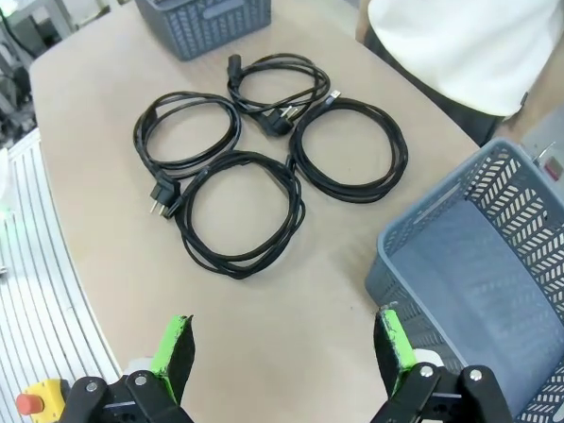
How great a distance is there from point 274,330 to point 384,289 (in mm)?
136

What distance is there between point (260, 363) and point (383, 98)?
0.43 m

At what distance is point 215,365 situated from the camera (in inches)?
14.12

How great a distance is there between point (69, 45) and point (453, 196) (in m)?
0.87

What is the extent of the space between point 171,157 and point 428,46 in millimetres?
433

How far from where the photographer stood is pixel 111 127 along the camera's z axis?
519mm

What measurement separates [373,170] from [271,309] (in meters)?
0.23

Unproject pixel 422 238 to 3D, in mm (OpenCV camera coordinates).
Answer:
(180, 33, 410)

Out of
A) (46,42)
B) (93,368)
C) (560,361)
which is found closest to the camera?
(560,361)

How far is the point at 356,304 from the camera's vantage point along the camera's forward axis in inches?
15.06

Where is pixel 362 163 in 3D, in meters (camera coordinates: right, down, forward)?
(0.111, -0.067, 0.463)

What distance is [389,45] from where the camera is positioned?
0.52m

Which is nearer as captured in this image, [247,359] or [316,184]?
[247,359]

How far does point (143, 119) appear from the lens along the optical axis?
483mm

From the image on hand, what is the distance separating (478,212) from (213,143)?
15.45 inches

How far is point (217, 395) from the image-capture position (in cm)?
34.4

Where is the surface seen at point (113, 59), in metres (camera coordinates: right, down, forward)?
(-0.349, -0.321, 0.604)

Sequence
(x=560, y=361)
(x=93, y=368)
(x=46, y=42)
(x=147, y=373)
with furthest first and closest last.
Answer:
1. (x=46, y=42)
2. (x=93, y=368)
3. (x=560, y=361)
4. (x=147, y=373)

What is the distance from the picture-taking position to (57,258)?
0.57 meters

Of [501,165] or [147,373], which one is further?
[501,165]

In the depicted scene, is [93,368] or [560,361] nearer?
[560,361]

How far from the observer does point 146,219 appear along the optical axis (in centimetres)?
44.2

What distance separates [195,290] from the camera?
1.305ft
